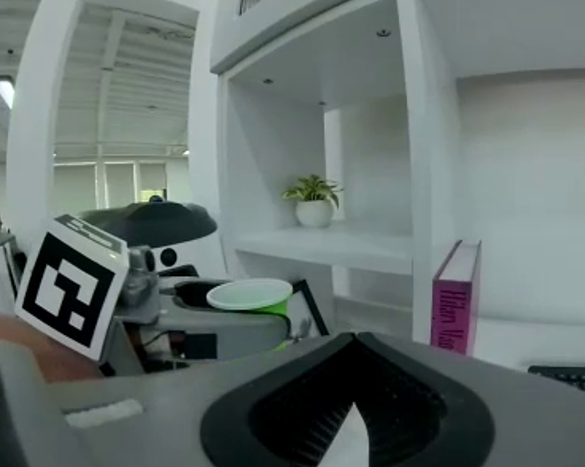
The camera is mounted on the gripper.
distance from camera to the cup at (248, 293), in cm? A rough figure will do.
24 cm
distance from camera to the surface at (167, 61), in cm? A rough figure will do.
220 cm
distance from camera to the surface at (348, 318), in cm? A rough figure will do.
50 cm
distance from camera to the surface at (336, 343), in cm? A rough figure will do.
10 cm
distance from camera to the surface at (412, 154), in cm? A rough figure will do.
15 cm
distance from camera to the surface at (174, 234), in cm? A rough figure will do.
74 cm
